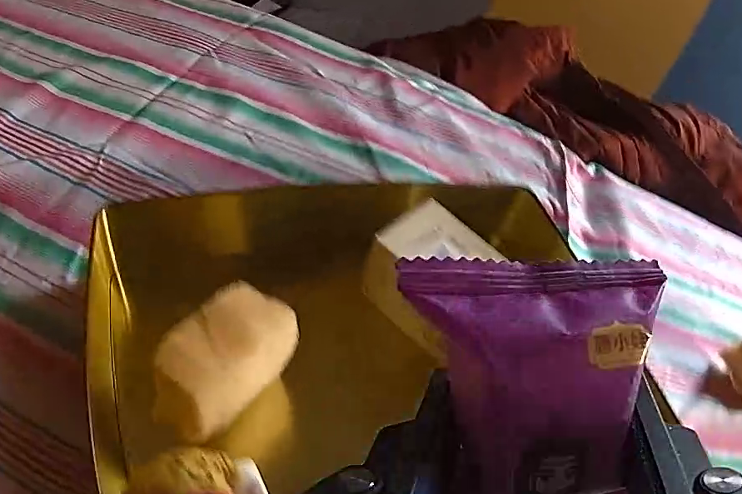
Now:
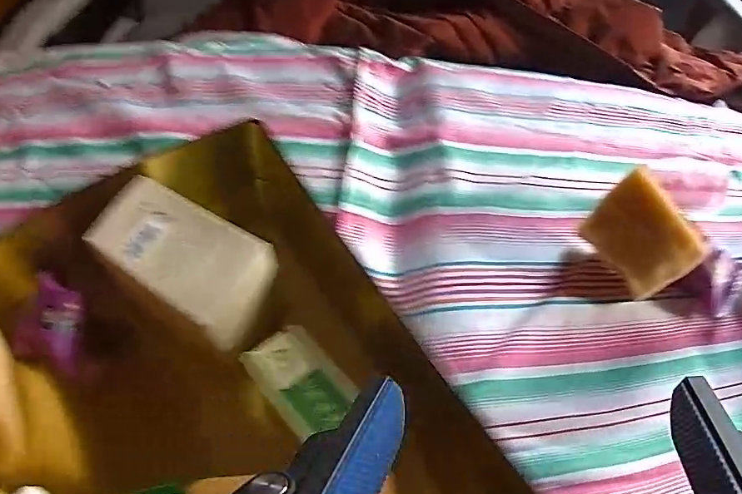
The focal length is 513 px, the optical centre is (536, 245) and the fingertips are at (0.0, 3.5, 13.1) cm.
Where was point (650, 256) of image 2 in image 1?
out of view
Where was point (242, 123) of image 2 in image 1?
[502, 184]
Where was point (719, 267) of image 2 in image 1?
out of view
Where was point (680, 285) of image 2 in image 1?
out of view
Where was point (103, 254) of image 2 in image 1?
[390, 257]
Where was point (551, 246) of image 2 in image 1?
[700, 358]
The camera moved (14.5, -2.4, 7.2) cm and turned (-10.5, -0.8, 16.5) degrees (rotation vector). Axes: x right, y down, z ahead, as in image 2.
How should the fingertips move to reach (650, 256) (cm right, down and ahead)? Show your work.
In image 1: out of view, so can't triangulate
Depth by eye ≈ 31.1 cm
Right of the camera = (x − centre x) × depth ÷ focal length = (650 − 536) × 31.1 ÷ 513 = 6.9 cm
Down from the camera = (y − centre y) × depth ÷ focal length = (256 − 245) × 31.1 ÷ 513 = 0.7 cm
From the fingertips = (right, down, depth) − fingertips = (6.9, 0.7, 31.1) − (0.0, 3.5, 13.1) = (6.9, -2.8, 18.0) cm
Between the fingers? no
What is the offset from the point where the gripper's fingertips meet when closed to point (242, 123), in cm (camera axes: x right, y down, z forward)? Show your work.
In image 1: (502, 184)
Lens distortion: too large to triangulate
Depth by eye ≈ 26.1 cm
Right of the camera ≈ -17.4 cm
Down from the camera ≈ -7.3 cm
From the fingertips = (right, down, depth) − fingertips = (-17.4, -7.3, 26.1) − (0.0, 3.5, 13.1) = (-17.4, -10.8, 13.0) cm
Between the fingers? no
